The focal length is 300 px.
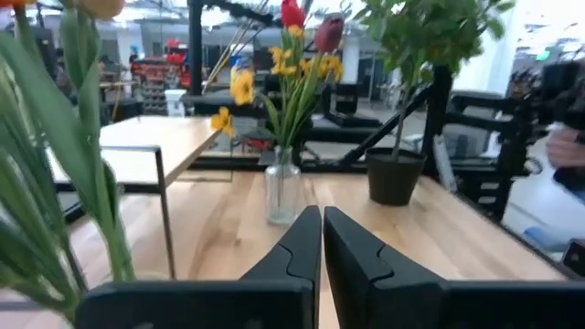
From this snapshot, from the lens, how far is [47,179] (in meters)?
0.131

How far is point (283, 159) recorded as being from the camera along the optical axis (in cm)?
49.0

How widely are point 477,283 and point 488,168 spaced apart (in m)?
0.907

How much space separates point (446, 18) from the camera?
0.546 m

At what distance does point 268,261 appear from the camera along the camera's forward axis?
0.216 ft

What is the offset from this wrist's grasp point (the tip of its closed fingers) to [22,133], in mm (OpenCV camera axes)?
(-129, -34, 18)

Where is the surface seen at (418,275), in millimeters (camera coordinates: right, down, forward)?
(25, 22, 59)

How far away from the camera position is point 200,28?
1.019 m

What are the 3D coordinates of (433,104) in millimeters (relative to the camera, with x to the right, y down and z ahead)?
(344, -156, 732)

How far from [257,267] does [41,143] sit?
0.451ft

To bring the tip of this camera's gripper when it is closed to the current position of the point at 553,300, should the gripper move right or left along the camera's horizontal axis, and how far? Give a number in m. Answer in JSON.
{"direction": "right", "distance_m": 0.021}

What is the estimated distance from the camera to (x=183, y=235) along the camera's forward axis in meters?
0.481

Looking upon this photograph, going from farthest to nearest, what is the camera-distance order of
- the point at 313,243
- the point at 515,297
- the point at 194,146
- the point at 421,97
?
the point at 421,97 → the point at 194,146 → the point at 313,243 → the point at 515,297

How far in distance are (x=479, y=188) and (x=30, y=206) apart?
0.934 metres

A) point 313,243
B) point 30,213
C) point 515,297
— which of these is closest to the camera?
point 515,297

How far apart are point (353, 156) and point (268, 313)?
2.759 ft

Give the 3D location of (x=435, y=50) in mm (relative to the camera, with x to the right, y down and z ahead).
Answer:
(274, -228, 574)

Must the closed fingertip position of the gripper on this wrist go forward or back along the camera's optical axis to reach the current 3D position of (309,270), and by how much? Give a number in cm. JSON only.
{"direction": "back", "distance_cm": 4.8}

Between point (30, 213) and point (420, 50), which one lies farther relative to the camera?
point (420, 50)

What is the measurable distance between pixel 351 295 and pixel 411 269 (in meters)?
0.017

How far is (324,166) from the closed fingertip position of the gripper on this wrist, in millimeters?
749

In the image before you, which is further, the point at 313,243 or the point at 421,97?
the point at 421,97

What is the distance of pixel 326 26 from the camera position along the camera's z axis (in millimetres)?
545

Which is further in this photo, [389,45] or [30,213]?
[389,45]

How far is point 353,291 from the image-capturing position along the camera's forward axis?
0.069 metres

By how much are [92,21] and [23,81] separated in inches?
1.91

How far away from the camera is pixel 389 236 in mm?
529
